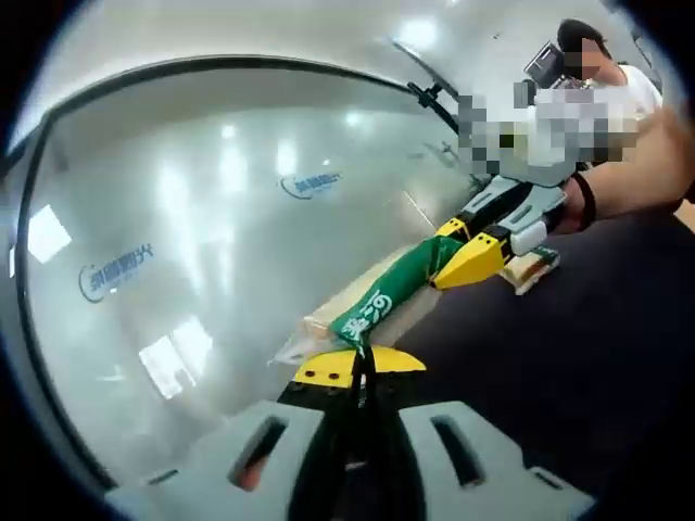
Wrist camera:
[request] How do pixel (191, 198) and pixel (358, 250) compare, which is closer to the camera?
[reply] Pretty sure it's pixel (191, 198).
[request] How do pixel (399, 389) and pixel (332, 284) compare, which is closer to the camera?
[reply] Pretty sure it's pixel (399, 389).
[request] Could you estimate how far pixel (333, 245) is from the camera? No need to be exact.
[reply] Its depth is about 65 centimetres.
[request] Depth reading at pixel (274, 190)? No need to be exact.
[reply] Estimated at 63 centimetres.
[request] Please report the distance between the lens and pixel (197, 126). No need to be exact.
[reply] Pixel (197, 126) sits about 57 centimetres away.
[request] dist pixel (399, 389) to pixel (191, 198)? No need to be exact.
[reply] I'd say 62 centimetres.
